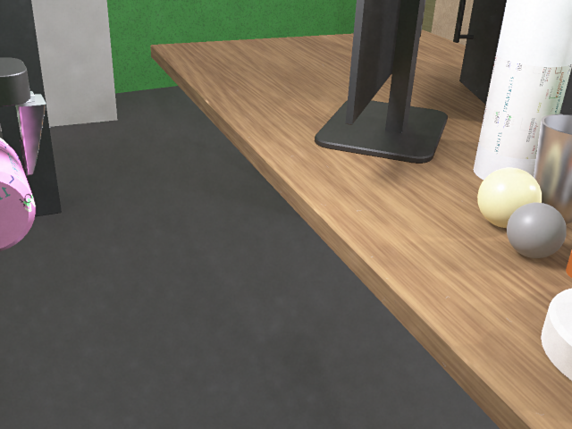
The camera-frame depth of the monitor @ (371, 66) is 29.4 in.
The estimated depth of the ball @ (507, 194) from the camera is 26.1 in.
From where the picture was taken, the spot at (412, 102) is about 43.0 in away.
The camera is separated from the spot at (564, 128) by 28.4 in.
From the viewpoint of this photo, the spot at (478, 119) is 40.5 in away.
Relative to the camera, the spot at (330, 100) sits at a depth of 42.6 in.
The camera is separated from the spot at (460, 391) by 61.1 in.
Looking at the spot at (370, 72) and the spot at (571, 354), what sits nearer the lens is the spot at (571, 354).
